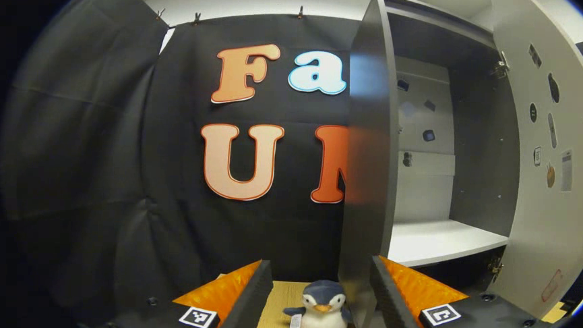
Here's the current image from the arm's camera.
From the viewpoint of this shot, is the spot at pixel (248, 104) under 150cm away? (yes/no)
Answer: yes
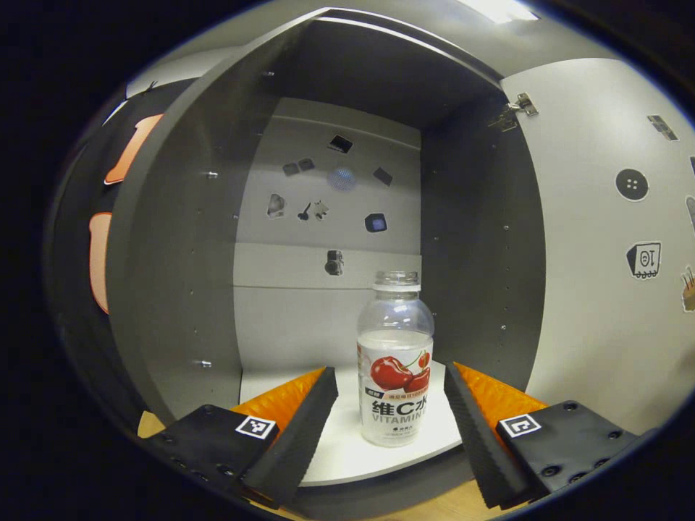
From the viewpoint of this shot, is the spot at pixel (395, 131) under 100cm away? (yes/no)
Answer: yes
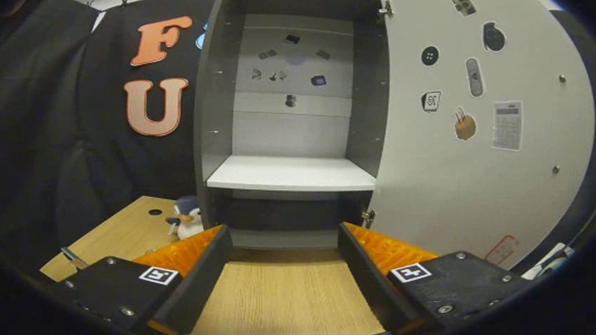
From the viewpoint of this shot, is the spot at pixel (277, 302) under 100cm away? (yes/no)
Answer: yes
